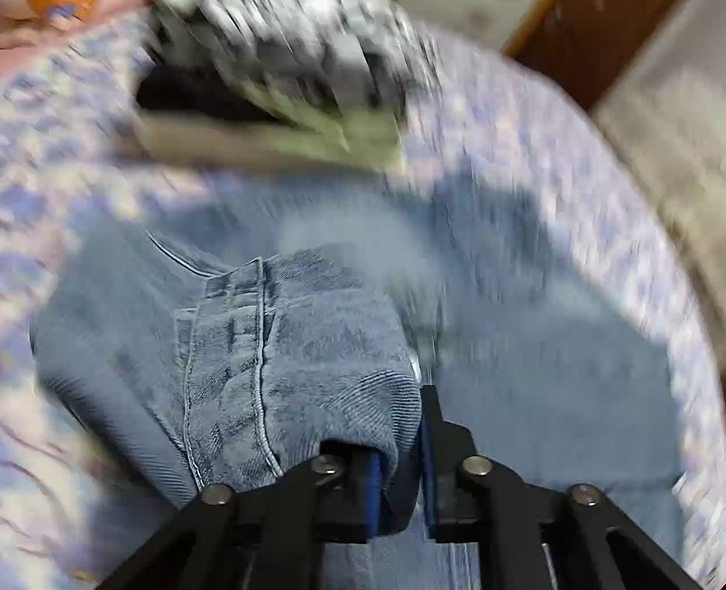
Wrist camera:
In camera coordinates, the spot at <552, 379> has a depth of 28.1 cm.
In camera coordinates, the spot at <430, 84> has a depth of 26.1 cm.
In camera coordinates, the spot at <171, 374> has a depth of 17.3 cm.
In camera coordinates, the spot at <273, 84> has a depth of 25.6 cm.
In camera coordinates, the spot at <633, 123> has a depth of 120.3 cm.
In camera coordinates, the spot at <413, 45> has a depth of 26.8 cm.
